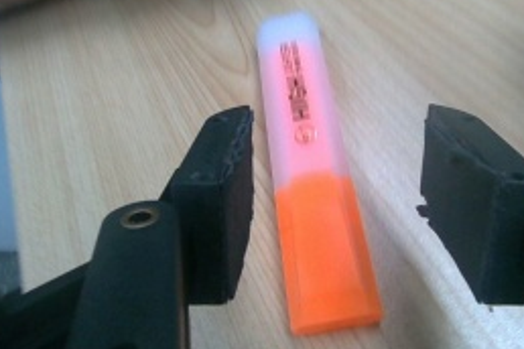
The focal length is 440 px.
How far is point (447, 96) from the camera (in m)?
0.16
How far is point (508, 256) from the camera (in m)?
0.07
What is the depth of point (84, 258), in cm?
14.4
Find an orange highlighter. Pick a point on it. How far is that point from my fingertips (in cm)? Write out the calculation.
Where the fingertips would meet: at (336, 141), depth ≈ 11.2 cm
Orange highlighter: at (330, 285), depth ≈ 11.6 cm
Forward = object depth - fingertip depth = 11.6 - 11.2 = 0.4 cm
Right of the fingertips ≈ -0.1 cm
Down from the fingertips ≈ 3.8 cm
Straight-line distance = sqrt(forward^2 + right^2 + down^2) = sqrt(0.4^2 + (-0.1)^2 + 3.8^2) = 3.8 cm
